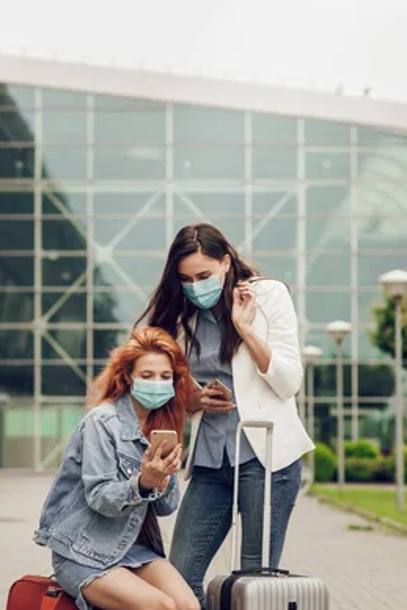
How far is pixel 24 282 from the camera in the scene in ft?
150

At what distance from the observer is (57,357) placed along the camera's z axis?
149 ft

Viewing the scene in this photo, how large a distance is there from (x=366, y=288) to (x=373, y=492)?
11.8 meters

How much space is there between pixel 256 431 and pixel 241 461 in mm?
124

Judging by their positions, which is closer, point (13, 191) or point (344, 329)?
point (344, 329)

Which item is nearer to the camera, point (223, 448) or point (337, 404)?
point (223, 448)

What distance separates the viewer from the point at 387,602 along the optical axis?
11885mm

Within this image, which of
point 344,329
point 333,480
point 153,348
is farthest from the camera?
point 333,480

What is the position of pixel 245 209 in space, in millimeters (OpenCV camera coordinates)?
(1195, -2680, 45655)

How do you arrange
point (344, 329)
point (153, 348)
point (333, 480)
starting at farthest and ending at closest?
point (333, 480) > point (344, 329) > point (153, 348)

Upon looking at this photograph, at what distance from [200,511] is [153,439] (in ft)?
2.39

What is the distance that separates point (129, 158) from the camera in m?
45.7

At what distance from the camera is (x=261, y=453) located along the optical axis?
5896mm

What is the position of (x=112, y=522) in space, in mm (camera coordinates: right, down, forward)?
(-328, 784, 5792)

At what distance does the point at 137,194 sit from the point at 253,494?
3995 cm

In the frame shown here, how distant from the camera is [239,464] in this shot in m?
5.93

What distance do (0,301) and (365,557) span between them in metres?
30.3

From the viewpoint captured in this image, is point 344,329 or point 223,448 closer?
point 223,448

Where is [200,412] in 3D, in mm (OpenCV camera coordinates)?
(-12, 401, 6008)

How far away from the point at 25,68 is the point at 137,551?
4022 cm

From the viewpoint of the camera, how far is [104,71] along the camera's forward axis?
4511cm

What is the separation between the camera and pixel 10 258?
45754 mm

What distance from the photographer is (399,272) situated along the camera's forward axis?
85.0 feet
